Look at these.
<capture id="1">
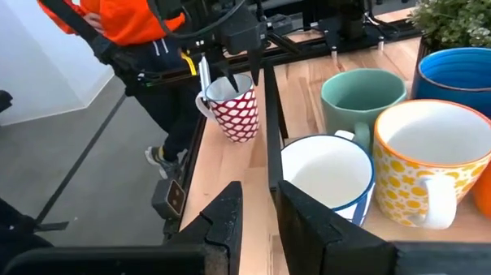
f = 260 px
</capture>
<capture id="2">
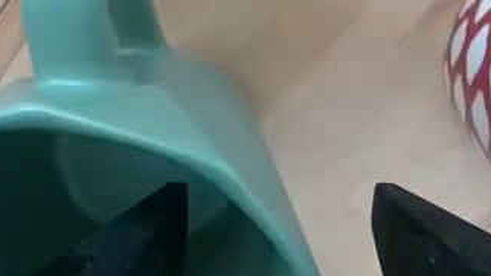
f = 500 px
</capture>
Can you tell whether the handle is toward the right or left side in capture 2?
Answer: left
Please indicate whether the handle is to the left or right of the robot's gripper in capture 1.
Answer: right
